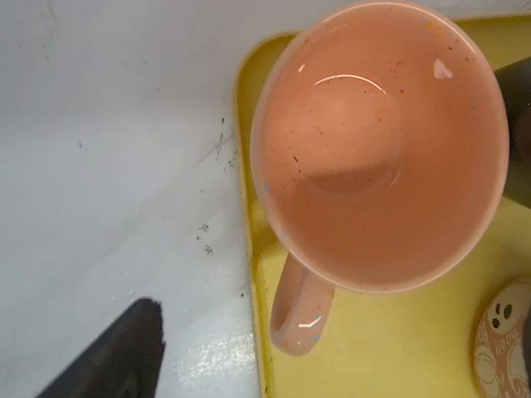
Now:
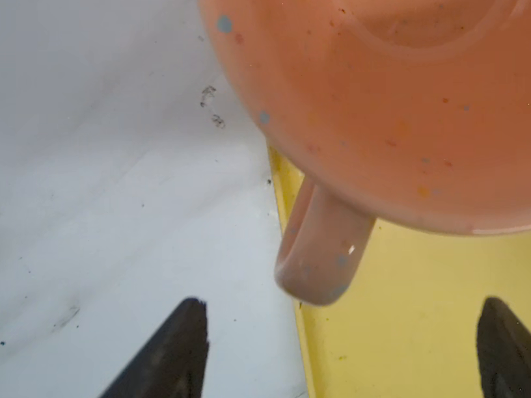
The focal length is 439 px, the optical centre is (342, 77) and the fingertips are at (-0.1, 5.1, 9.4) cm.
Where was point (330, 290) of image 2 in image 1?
[311, 340]
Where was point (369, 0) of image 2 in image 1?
[314, 165]
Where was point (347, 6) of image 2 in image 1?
[302, 168]
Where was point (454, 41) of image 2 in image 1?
[362, 192]
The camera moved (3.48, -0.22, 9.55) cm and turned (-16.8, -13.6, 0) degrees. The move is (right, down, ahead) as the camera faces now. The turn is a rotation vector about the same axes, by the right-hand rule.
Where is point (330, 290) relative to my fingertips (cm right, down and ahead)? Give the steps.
Same point in image 1: (311, 340)
Lens distortion: small, but non-square pixels can throw off triangulation
Estimated depth ~ 10.2 cm
Right of the camera ~ -0.3 cm
Down from the camera ~ 4.6 cm
Offset = (right, down, depth) - fingertips = (-0.3, 4.6, 10.2) - (-0.1, 5.1, 9.4) = (-0.2, -0.5, 0.8) cm
Between the fingers? maybe
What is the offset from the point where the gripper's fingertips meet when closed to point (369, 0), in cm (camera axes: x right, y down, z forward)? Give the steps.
Same point in image 1: (314, 165)
Lens distortion: small
Corrected for the turn = (314, 165) rotated by (16.8, 13.6, 0) degrees = (419, 35)
Parallax in x = 419 - 369 = 50 px
Pixels from centre = 419 - 342 = 77 px
Depth = (focal length * move right - pixels from centre * move ahead) / parallax = (439 * 3.48 - 77 * 9.55) / 50 = (1527.72 - 735.35) / 50 = 792.37 / 50 = 15.8 cm
Right of the camera ~ 1.0 cm
Down from the camera ~ -2.6 cm
Offset = (right, down, depth) - fingertips = (1.0, -2.6, 15.8) - (-0.1, 5.1, 9.4) = (1.1, -7.7, 6.4) cm
Between the fingers? no
